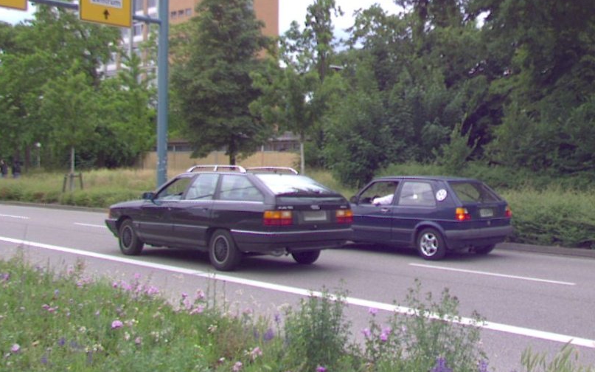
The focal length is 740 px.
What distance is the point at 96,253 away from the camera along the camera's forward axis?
43.6 feet

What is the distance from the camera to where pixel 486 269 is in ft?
36.2

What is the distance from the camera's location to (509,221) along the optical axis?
35.5ft

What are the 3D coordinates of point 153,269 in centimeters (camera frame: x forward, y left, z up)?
(1112, 202, -115)

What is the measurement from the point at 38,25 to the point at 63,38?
192 inches

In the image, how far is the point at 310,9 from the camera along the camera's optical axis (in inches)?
1749

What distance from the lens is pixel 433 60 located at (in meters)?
36.2

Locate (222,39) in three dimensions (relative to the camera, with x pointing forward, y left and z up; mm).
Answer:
(44193, 4319, 8432)

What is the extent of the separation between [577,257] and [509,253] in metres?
2.29

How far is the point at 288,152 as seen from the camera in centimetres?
4820

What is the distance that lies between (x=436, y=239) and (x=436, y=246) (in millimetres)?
160

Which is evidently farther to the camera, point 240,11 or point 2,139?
point 2,139

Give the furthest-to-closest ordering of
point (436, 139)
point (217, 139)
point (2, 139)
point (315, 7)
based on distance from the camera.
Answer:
point (2, 139) > point (315, 7) > point (217, 139) > point (436, 139)

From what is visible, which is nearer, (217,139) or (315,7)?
(217,139)

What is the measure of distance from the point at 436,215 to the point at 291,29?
34.0 meters

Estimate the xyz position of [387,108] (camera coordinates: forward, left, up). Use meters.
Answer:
(31.35, -3.91, 3.23)

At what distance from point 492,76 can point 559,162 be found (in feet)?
50.1

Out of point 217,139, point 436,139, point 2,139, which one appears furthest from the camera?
point 2,139

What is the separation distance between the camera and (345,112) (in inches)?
1168

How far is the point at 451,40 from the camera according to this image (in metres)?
34.7

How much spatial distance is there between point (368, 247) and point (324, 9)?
1444 inches

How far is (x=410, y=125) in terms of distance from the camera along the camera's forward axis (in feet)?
105

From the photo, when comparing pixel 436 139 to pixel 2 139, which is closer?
pixel 436 139
